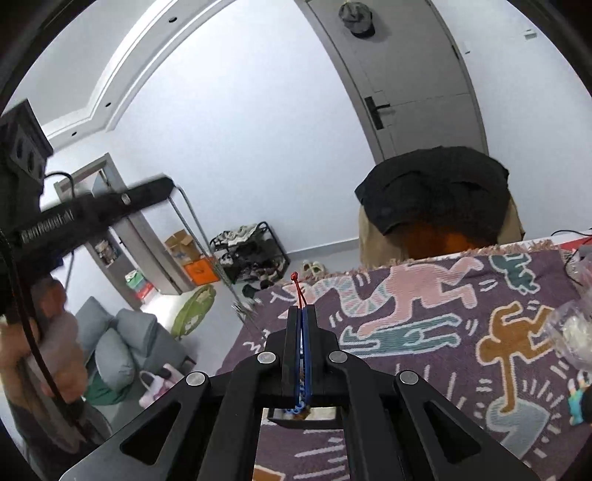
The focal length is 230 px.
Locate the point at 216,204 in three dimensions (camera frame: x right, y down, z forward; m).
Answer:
(-0.780, -0.477, 2.013)

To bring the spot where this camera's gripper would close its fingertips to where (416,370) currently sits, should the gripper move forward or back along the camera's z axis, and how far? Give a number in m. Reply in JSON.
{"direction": "forward", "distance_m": 0.154}

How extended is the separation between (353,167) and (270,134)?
65.5cm

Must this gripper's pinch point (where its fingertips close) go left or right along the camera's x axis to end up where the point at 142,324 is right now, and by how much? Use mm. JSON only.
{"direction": "left", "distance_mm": 1122}

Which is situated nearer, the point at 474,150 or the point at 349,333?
the point at 349,333

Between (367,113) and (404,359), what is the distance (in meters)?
1.464

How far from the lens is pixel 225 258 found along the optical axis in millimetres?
2122

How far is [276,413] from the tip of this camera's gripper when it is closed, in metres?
0.255

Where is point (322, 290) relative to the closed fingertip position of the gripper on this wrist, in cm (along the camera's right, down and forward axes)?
(5.2, 4.6, 39.0)

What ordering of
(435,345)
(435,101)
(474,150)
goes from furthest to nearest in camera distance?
(435,101)
(474,150)
(435,345)

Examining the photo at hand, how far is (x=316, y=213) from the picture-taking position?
6.009 ft

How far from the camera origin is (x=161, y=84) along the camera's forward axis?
1325mm

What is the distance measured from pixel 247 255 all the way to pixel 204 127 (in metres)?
1.204

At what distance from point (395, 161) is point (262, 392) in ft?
2.317

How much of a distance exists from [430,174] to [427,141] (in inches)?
39.72

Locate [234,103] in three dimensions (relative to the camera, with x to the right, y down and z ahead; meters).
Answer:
(-0.496, -1.149, 1.398)

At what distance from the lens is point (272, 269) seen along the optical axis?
1.998m

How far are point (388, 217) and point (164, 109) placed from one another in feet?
6.970

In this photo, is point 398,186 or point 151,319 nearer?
point 398,186

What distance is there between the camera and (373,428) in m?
0.045

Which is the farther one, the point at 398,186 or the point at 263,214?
the point at 263,214

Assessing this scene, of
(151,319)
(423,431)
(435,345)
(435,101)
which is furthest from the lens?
(151,319)

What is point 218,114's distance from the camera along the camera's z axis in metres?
1.478

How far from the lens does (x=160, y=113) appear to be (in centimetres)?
152.1

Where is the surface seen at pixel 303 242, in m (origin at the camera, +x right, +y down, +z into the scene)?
(0.039, -0.106, 2.044)

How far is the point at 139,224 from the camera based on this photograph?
2.219 metres

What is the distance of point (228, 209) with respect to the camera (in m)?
2.017
